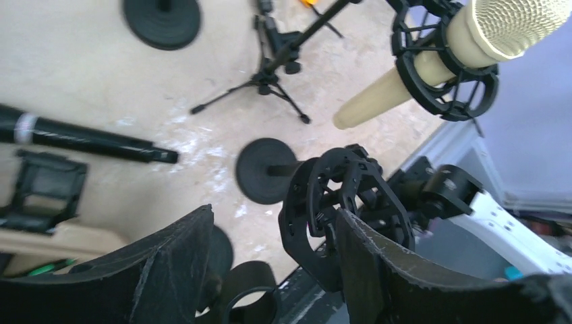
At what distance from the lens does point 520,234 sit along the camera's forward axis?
1.503 ft

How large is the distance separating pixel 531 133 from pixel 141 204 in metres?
0.786

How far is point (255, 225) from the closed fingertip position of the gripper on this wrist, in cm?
33.9

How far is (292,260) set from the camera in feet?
1.641

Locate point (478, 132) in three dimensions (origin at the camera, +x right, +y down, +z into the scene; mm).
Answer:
(471, -80, 719)

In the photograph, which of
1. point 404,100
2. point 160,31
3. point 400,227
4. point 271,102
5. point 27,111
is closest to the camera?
point 400,227

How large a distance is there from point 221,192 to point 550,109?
0.667 meters

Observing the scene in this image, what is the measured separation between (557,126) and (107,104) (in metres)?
0.825

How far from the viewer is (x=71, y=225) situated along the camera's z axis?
0.761ft

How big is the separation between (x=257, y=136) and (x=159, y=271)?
1.339ft

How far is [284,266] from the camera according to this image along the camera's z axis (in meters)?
0.494

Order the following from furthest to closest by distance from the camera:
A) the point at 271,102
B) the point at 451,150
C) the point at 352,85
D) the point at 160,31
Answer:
the point at 451,150 > the point at 352,85 > the point at 271,102 > the point at 160,31

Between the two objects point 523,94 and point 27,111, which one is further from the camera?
point 523,94

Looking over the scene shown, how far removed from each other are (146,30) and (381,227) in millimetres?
407

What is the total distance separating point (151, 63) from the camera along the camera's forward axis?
420 mm

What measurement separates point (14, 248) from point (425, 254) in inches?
25.91

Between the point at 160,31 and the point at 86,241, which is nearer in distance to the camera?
the point at 86,241

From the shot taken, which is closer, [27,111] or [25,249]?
[25,249]

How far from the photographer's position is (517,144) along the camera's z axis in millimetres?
668

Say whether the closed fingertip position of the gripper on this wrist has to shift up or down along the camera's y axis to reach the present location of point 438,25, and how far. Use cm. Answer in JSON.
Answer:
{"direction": "up", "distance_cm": 12.1}

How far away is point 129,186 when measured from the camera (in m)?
0.402

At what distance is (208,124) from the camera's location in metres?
0.451

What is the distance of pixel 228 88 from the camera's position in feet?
1.530

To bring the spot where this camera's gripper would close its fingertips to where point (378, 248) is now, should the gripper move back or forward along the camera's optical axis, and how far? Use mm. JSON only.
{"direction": "back", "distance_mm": 57}

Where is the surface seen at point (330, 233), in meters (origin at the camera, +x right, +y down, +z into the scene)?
(0.026, 0.044, 0.184)

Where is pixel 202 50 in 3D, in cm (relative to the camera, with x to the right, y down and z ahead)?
(-13.9, -17.9, 45.2)

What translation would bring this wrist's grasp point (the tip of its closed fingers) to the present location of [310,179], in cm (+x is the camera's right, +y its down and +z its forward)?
(2.1, -1.4, 4.1)
